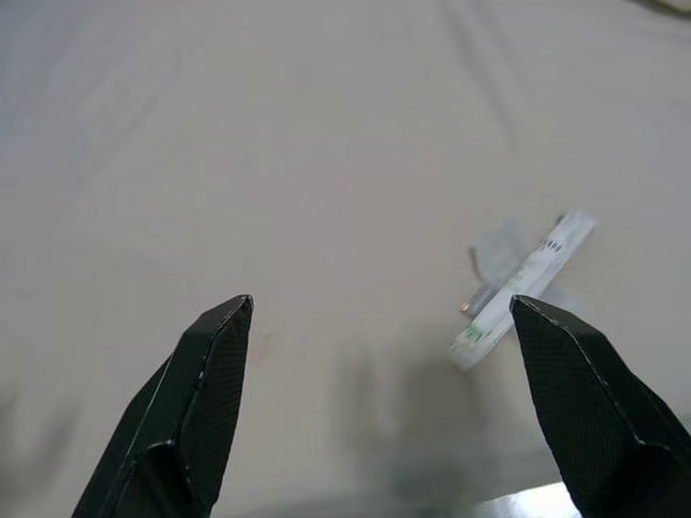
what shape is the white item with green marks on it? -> long, thin strip
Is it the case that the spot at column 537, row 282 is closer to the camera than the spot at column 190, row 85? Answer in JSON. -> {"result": true}
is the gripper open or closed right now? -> The gripper is open.
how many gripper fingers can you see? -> Two gripper fingers are visible.
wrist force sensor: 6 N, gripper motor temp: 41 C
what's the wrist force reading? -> 6 N
